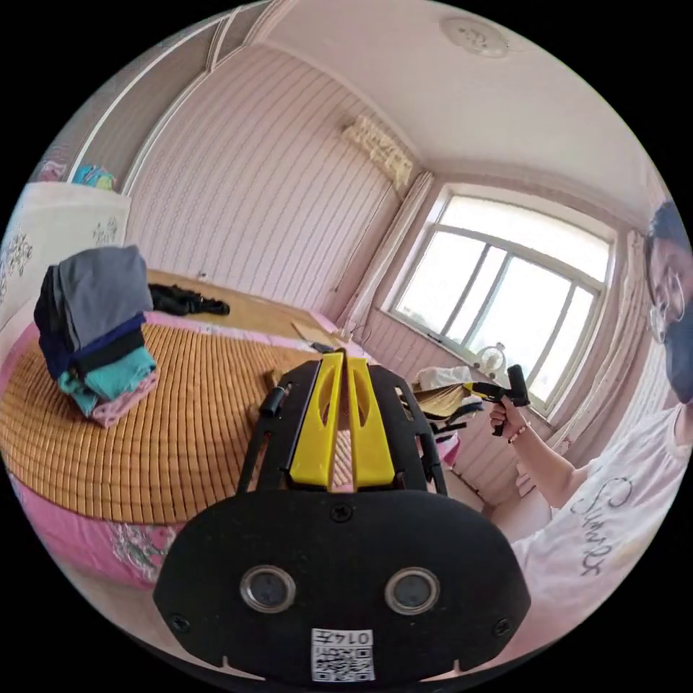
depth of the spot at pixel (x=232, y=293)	165 cm
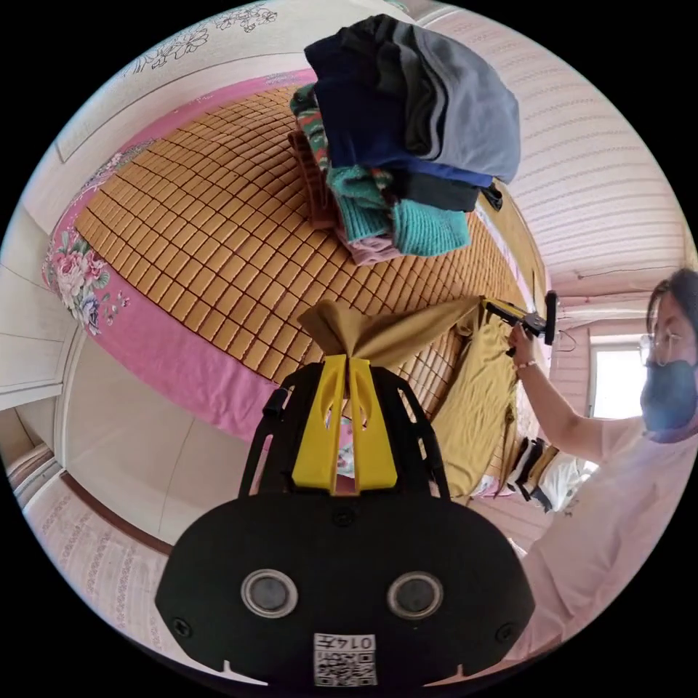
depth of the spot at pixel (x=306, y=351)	27 cm
